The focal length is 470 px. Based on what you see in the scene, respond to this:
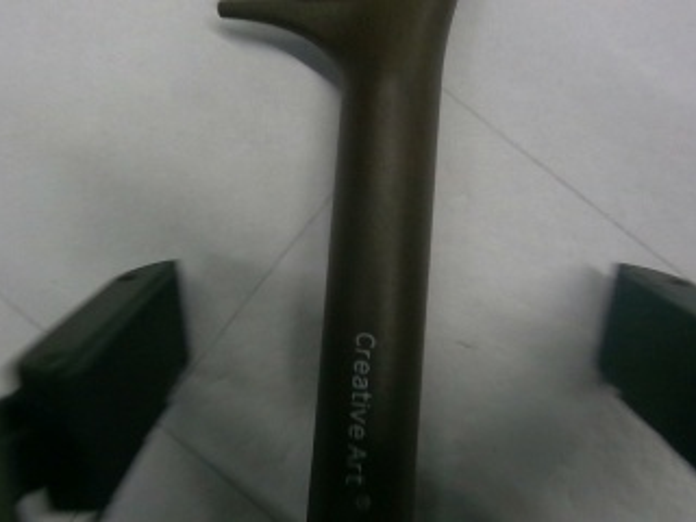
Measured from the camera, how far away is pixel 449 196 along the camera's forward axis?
0.326 ft

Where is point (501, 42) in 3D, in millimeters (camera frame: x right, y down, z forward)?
(32, -46, 99)

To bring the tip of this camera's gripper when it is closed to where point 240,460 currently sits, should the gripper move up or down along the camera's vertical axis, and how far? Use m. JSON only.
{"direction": "down", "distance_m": 0.036}

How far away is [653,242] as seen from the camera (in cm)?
9.9

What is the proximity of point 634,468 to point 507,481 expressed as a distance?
27 mm

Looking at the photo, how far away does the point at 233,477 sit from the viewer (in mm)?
100

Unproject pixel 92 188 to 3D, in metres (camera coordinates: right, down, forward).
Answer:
(-0.055, -0.016, 0.101)

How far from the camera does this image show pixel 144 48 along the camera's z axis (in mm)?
100

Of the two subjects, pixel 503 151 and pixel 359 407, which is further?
pixel 503 151

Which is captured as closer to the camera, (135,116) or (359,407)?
(359,407)

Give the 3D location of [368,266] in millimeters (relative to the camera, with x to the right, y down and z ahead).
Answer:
(4, 1, 81)

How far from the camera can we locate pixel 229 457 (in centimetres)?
10.0

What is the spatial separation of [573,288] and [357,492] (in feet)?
0.197

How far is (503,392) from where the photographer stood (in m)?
0.099

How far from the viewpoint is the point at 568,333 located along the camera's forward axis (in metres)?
0.099

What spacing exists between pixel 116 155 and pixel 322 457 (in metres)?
0.075

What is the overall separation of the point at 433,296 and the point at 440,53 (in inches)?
1.88

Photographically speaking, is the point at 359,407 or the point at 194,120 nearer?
the point at 359,407

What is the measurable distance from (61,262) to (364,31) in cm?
7.8

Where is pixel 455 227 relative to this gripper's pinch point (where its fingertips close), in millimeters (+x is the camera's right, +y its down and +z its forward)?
(14, -13, -13)

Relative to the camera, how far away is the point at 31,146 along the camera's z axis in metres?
0.101

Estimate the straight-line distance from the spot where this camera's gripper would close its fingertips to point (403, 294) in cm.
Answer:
3.0

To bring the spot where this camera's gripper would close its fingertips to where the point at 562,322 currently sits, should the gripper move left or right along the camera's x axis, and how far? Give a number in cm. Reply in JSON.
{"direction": "right", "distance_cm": 3.6}

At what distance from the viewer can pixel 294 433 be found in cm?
10.0

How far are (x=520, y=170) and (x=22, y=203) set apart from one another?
0.349 feet
